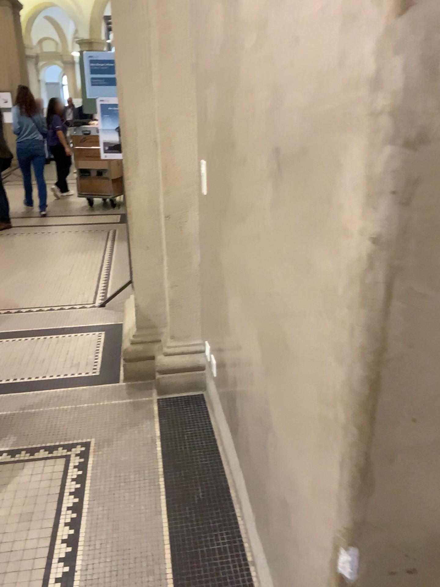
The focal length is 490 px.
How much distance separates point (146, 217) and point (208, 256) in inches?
20.7

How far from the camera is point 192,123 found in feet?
7.37

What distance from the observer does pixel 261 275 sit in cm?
126

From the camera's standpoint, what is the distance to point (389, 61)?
0.58 meters

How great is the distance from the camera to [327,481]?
852 mm

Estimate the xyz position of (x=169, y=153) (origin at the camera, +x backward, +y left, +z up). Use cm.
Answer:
(-231, 24, 65)

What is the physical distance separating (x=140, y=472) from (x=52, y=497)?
0.36 metres

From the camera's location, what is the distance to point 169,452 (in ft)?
7.25

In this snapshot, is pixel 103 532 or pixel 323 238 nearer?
pixel 323 238

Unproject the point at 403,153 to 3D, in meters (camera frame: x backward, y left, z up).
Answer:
(-0.59, -0.22, 0.17)

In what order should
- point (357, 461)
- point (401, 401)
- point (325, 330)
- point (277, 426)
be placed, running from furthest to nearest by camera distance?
point (277, 426), point (325, 330), point (357, 461), point (401, 401)

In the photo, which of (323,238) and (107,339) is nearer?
(323,238)

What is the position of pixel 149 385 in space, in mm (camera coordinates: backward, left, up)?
(-2723, 400, -520)

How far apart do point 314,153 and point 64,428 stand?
202 centimetres

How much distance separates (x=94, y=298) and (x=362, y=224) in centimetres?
356

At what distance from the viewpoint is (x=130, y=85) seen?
2344mm

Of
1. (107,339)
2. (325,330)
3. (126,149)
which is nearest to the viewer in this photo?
(325,330)

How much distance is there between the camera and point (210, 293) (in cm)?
221

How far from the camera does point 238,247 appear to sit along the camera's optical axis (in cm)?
153

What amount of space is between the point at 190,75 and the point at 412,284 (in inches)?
72.5

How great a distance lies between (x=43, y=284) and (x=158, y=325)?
6.73ft

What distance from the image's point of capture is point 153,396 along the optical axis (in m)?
2.63

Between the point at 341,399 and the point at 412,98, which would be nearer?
the point at 412,98
